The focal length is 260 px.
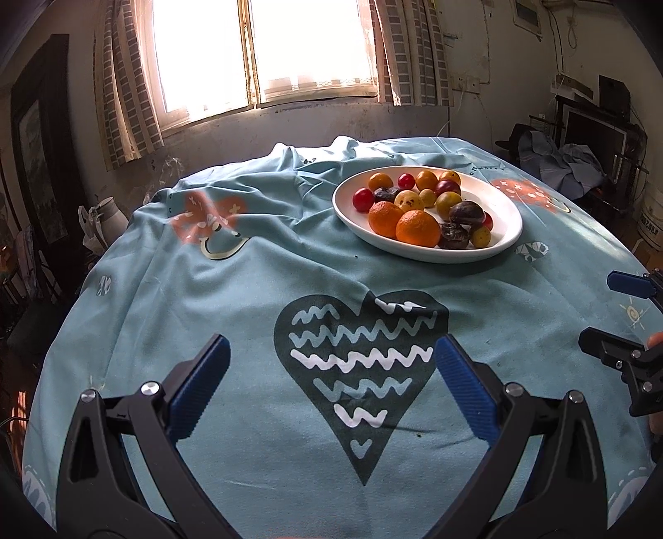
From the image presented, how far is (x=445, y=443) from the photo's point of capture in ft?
0.392

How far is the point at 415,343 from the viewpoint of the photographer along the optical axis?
18.8 cm

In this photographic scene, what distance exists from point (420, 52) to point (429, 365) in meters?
1.097

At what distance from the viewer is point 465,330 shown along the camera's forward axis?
0.614 feet

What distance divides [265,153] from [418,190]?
89.3 centimetres

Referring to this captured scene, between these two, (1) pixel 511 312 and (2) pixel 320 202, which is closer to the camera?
(1) pixel 511 312

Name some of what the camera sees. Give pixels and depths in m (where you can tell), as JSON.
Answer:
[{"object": "white jug", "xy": [110, 214]}, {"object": "white plate", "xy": [504, 216], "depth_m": 0.286}]

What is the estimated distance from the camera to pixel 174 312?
22.2 centimetres

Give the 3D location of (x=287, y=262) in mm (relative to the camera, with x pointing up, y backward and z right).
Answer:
(1, -257, -45)

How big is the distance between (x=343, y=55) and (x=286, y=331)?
1.158 metres

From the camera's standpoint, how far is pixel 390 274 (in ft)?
0.785

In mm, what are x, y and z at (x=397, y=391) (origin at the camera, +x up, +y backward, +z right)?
(-89, -157, 46)

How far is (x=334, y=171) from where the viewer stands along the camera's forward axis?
436mm

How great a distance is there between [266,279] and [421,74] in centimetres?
101.5

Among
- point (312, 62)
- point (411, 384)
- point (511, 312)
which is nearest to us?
point (411, 384)

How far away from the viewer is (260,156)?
41.97 inches

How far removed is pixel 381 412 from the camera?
0.478ft

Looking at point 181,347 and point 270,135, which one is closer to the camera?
point 181,347
